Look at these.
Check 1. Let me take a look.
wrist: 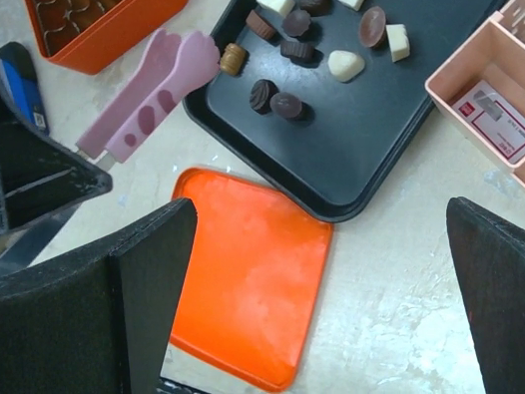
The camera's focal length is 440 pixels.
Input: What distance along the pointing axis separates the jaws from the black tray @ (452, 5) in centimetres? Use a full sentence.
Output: Ignoring sideways offset, the black tray @ (452, 5) is ahead of the fingertips along the gripper's pointing direction by 27.3 centimetres.
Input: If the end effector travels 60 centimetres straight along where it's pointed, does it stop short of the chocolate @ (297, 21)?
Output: No
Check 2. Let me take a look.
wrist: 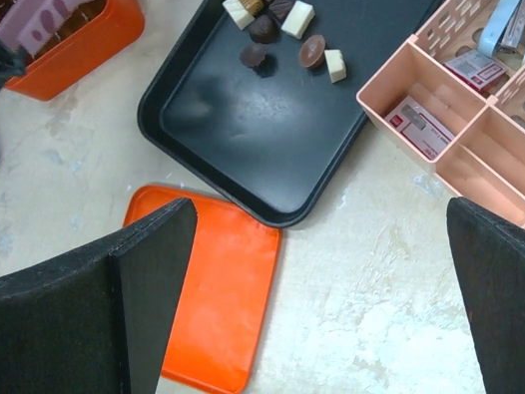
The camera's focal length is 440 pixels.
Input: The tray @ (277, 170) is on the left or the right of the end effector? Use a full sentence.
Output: To center on the tray @ (277, 170), the arm must translate left.
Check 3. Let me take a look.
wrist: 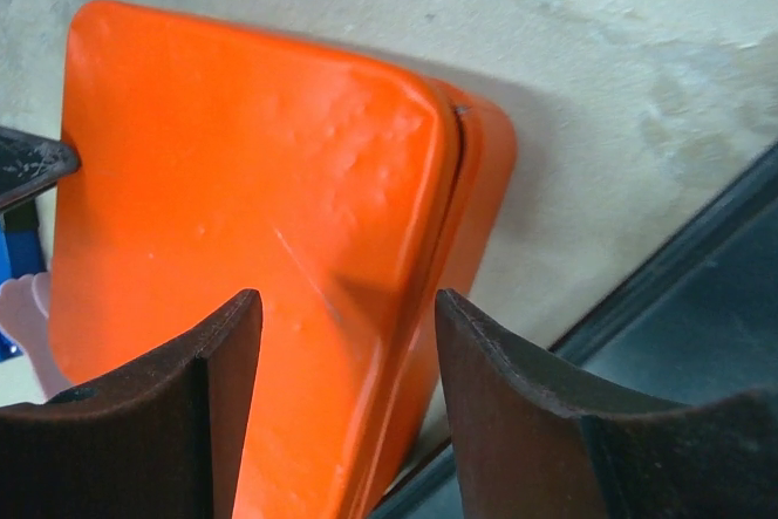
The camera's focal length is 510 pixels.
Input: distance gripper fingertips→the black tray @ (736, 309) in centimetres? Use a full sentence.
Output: From the end effector fingertips to the black tray @ (736, 309) it is 13.2 centimetres.
